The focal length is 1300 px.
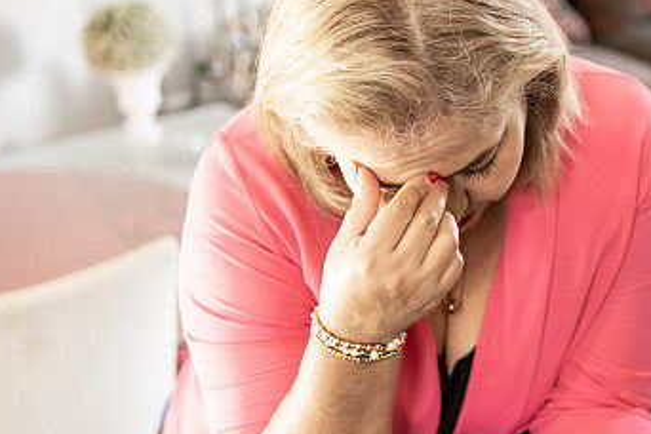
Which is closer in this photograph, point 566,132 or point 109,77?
point 566,132

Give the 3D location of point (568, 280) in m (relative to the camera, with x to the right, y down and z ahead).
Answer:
(0.22, 0.06, 1.17)

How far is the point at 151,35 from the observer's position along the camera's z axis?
3.26 metres

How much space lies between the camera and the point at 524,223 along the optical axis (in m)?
1.16

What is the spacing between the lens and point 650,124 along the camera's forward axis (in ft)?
3.95

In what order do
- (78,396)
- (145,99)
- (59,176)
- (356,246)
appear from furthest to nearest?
(145,99)
(59,176)
(78,396)
(356,246)

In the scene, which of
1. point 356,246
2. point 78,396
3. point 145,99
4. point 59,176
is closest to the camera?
point 356,246

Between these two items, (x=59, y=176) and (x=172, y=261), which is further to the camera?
(x=59, y=176)

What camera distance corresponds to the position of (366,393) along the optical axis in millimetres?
1023

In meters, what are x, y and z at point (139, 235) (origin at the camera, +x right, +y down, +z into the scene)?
(-0.30, 0.03, 2.18)

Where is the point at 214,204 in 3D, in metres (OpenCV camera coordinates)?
(-0.09, -0.01, 1.14)

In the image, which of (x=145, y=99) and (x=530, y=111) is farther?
(x=145, y=99)

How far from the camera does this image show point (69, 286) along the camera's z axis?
1516 mm

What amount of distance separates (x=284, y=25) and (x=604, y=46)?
3.01 meters

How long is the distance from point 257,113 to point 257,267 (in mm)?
131

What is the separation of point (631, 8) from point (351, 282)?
10.4 ft

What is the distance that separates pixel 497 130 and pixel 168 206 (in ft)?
4.40

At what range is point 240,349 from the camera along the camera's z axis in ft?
3.68

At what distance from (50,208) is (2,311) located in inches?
34.3

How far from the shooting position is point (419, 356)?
1162 mm

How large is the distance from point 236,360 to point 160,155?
80.2 inches

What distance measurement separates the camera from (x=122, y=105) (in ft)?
11.1

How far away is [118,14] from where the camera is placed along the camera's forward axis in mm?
3259
